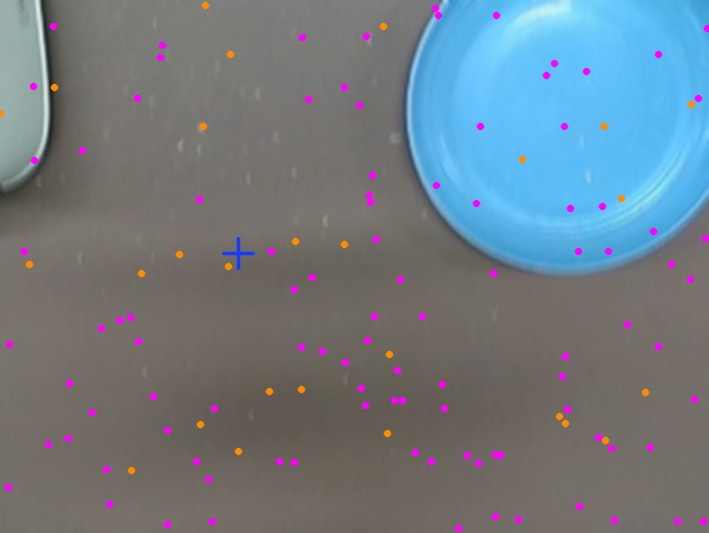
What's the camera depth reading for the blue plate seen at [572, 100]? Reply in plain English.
Somewhere near 56.8 centimetres.
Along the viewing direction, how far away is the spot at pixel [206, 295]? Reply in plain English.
60.6 centimetres, roughly.
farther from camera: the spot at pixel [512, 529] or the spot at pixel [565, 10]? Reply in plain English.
That would be the spot at pixel [512, 529].
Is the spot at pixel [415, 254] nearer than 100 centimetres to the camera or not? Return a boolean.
True
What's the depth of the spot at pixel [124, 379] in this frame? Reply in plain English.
62.1 centimetres from the camera.
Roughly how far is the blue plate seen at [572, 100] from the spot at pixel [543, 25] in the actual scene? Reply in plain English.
4.8 centimetres
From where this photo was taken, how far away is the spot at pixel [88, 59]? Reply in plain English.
I'd estimate 56.8 centimetres.
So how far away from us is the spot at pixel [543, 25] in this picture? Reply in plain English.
Roughly 55.6 centimetres from the viewpoint.
